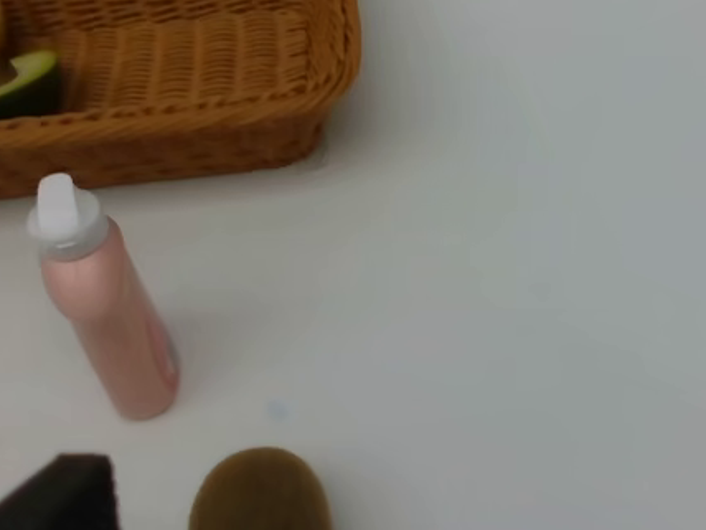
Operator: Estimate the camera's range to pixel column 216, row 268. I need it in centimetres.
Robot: 50
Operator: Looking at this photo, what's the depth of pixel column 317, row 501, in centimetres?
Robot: 39
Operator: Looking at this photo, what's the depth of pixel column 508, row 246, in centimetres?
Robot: 49
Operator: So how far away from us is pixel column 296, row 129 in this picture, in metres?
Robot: 0.51
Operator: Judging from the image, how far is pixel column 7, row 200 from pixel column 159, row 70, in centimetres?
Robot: 12
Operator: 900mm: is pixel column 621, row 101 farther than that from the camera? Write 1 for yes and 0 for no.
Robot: 0
